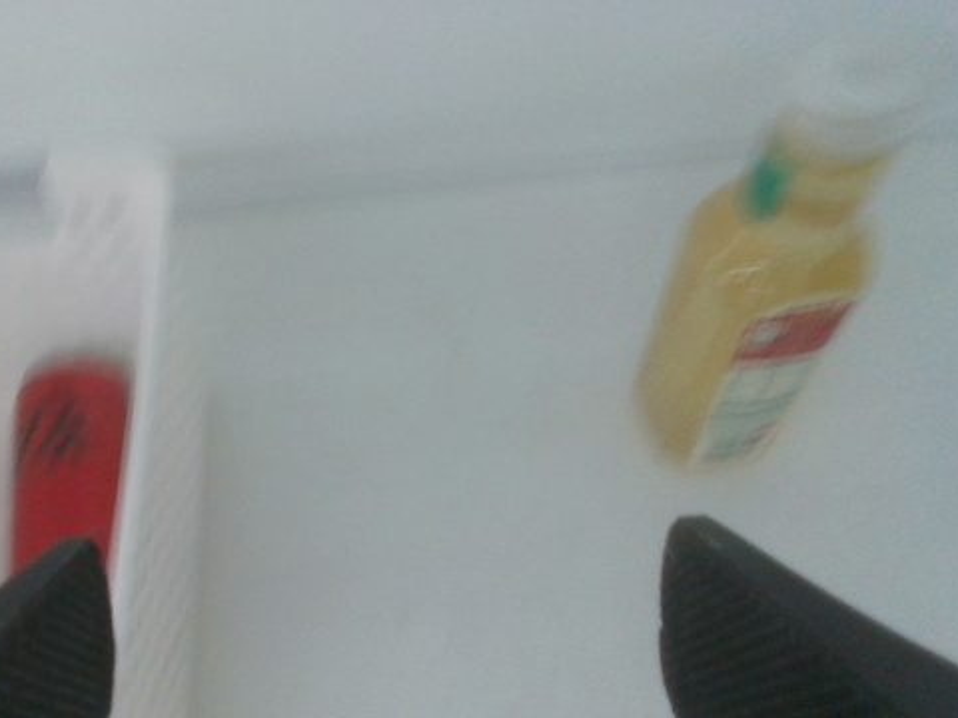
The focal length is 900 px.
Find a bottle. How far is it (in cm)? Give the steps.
Position in the image: (771, 272)
Edges: (701, 205), (855, 302)
Size in the image = sqrt((855 - 701)^2 + (302 - 205)^2) = 182 px
Real size ≈ 6.6 cm
Depth = focal length * real size / size in the image = 900 * 6.6 / 182 = 32.6 cm
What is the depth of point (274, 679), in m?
0.404
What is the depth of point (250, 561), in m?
0.437
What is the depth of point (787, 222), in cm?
32.2
